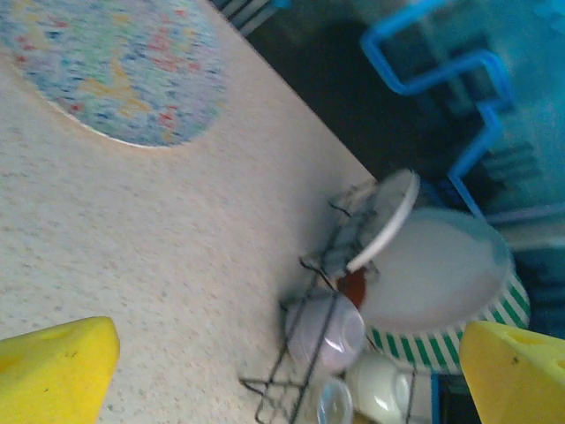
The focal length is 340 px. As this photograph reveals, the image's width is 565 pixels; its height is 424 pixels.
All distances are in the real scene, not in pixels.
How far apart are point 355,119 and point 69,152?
1.592 ft

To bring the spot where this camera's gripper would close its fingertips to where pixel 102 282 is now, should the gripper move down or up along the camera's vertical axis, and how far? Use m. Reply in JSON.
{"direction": "down", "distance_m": 0.030}

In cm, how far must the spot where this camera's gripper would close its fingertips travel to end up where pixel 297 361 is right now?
36.1

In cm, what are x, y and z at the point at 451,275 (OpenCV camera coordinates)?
(23.7, 8.9, 47.8)

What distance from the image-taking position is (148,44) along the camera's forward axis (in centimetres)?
39.5

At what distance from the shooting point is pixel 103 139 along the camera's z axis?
33.7 cm

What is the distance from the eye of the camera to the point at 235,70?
1.652 feet

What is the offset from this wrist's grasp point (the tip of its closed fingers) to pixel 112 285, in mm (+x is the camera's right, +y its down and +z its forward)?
(-158, 34, 222)

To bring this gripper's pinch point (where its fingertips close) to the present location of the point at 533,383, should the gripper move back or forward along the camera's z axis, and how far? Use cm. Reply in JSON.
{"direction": "back", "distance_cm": 2.6}

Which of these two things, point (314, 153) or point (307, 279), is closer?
point (307, 279)

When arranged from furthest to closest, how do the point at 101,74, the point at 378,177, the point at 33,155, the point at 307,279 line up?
the point at 378,177, the point at 307,279, the point at 101,74, the point at 33,155

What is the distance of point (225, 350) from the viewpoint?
39.1cm

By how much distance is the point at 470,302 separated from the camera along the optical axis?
0.435m

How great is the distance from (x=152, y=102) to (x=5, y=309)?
0.240 meters

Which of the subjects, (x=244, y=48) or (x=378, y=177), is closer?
(x=244, y=48)

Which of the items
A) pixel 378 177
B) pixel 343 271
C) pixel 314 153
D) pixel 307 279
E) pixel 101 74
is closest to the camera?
pixel 101 74

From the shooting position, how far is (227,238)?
428 mm

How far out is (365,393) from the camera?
0.476 meters

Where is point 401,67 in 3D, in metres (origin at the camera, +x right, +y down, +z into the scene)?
(0.186, -0.226, 0.536)

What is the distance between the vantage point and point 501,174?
27.77 inches

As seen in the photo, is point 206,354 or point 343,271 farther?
point 343,271

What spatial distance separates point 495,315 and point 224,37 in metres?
0.561

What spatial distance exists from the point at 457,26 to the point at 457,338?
0.437 metres

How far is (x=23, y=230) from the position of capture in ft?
0.893

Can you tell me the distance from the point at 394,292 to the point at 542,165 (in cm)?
43.8

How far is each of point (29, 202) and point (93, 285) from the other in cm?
8.6

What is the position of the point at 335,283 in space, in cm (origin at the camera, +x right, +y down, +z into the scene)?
(8.6, 11.6, 55.0)
